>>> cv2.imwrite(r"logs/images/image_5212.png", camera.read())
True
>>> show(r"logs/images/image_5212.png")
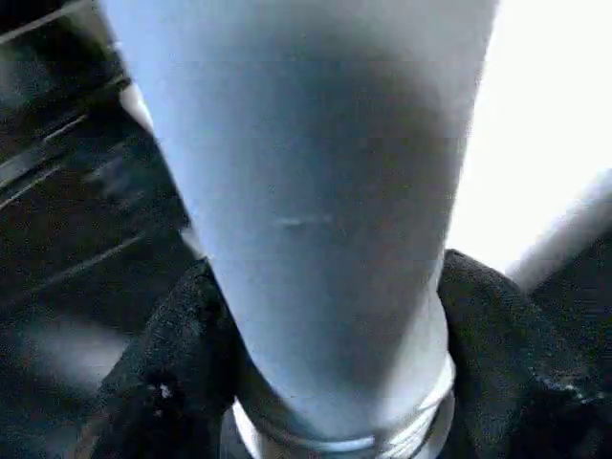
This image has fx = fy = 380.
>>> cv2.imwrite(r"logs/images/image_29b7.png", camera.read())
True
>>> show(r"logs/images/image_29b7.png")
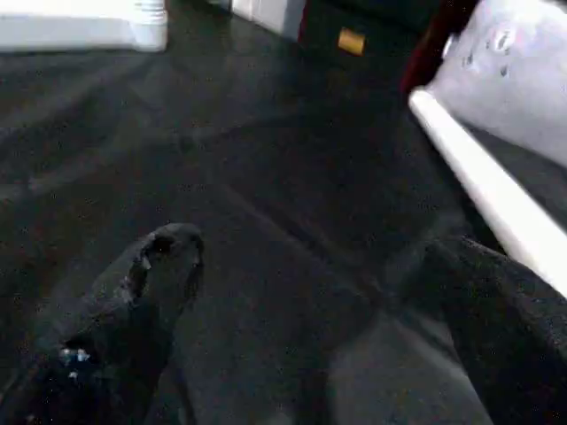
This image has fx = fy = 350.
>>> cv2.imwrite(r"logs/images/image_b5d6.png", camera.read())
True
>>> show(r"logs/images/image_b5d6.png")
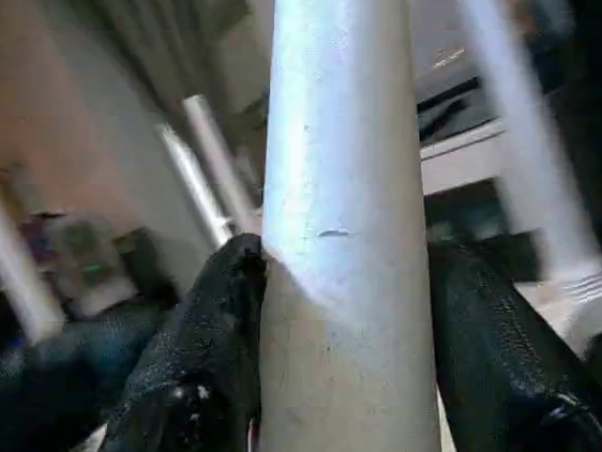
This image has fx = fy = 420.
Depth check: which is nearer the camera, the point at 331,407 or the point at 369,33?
The point at 331,407.
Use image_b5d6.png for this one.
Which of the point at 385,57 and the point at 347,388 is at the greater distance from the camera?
The point at 385,57.
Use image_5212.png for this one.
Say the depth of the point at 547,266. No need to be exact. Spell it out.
Seventeen centimetres.
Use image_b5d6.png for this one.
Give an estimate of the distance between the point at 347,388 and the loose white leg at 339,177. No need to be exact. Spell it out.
Four centimetres.
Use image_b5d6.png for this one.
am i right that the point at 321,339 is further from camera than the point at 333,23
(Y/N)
N.
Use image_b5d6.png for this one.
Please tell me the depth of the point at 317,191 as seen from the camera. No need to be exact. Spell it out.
Nine centimetres.
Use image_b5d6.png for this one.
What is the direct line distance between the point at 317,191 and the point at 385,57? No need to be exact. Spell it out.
Four centimetres.
